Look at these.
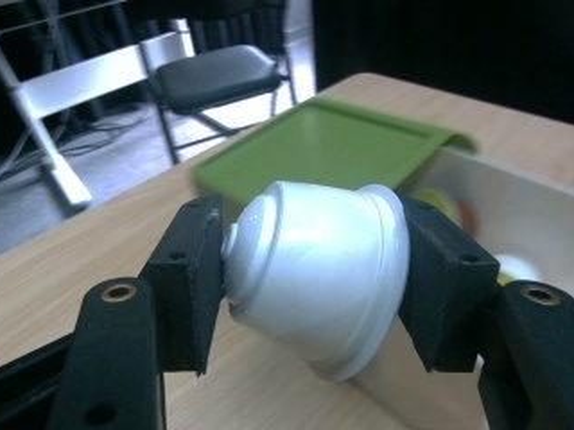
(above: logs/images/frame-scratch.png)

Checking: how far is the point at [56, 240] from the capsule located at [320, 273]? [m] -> 0.416m
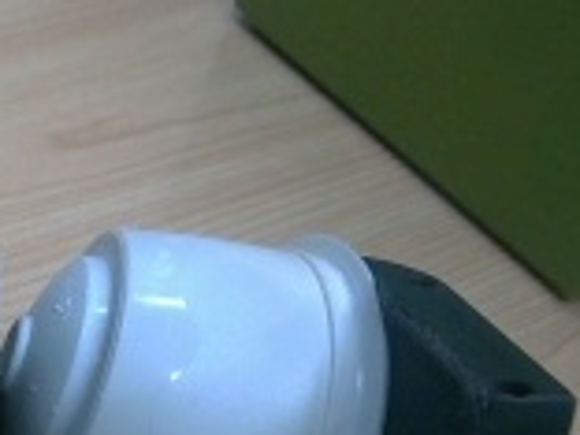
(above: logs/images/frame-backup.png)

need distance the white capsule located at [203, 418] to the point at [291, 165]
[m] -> 0.127m
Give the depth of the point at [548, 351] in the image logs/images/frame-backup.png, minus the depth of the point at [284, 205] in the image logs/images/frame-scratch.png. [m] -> 0.099m
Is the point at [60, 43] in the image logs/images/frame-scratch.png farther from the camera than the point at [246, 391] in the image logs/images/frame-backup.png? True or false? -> True
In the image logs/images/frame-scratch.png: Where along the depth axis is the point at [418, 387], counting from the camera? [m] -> 0.211m
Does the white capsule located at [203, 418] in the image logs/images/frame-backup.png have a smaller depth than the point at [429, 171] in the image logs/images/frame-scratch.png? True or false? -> True
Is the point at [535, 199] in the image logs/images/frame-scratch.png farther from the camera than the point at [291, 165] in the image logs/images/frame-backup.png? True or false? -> True
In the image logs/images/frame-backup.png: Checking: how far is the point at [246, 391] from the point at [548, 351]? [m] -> 0.118m
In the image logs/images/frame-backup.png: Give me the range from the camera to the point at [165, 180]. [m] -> 0.185m
